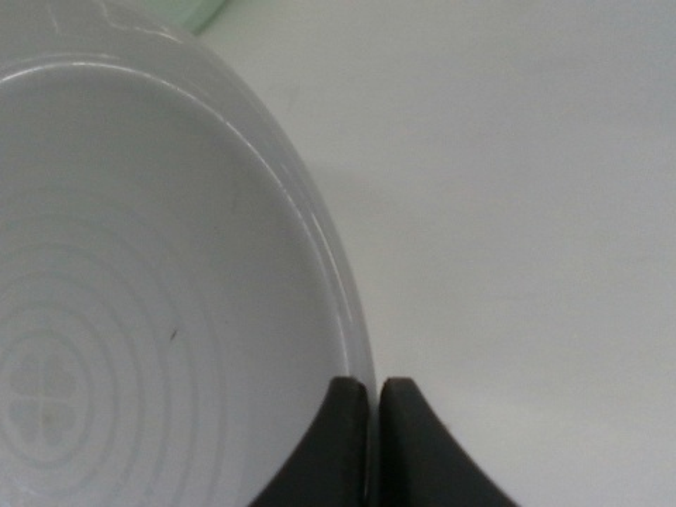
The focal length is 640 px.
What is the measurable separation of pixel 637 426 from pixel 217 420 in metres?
0.14

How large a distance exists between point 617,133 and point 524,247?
5.2cm

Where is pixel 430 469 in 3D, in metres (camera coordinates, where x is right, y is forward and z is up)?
(0.012, 0.083, -0.028)

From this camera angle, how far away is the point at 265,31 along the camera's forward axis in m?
0.29

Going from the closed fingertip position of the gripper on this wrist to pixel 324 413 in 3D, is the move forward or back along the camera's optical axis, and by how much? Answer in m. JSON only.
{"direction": "back", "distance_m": 0.019}

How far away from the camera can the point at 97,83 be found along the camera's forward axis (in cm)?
15.4

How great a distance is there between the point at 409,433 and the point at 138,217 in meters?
0.09

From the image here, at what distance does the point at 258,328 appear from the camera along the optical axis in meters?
0.14

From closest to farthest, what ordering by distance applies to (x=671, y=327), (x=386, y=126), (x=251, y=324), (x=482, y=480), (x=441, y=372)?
(x=482, y=480) → (x=251, y=324) → (x=671, y=327) → (x=441, y=372) → (x=386, y=126)

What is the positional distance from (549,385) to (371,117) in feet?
0.41

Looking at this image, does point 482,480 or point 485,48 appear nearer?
point 482,480

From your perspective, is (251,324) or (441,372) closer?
(251,324)

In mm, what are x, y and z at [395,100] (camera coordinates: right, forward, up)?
(24, 264, 63)

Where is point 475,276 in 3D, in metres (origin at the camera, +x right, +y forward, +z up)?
(0.052, 0.239, -0.009)

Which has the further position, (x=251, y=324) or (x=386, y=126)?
(x=386, y=126)

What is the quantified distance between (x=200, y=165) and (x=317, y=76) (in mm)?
144

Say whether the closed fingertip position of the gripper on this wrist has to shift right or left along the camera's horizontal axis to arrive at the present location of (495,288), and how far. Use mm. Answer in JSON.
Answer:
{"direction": "right", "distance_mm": 52}

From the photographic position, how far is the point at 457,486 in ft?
0.26

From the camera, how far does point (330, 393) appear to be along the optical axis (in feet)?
0.35

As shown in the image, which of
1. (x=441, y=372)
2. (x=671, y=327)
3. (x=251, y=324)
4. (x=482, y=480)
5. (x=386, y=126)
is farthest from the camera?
(x=386, y=126)

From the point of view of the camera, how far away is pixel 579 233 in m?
0.23

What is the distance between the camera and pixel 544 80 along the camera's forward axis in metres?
0.24

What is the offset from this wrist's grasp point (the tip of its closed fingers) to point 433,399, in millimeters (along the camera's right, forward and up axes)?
(29, 119, -23)

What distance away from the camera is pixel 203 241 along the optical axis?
14.8cm

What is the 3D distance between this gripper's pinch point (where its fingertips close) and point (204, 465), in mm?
49

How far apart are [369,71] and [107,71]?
0.458 ft

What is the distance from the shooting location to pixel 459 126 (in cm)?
25.2
